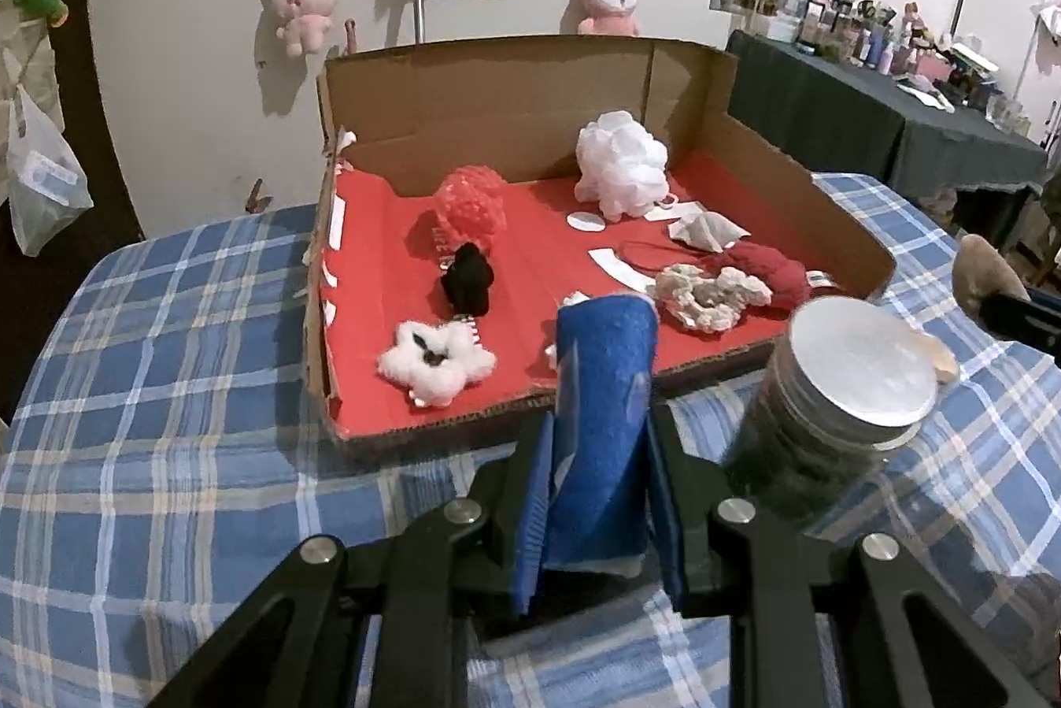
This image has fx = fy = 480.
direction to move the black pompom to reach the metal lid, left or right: right
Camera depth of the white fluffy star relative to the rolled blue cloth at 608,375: farther.
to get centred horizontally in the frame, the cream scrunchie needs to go left.
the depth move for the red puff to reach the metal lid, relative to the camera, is closer
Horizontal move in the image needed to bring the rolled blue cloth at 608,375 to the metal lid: right.
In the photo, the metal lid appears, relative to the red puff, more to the right.
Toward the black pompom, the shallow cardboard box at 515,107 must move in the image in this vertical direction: down.
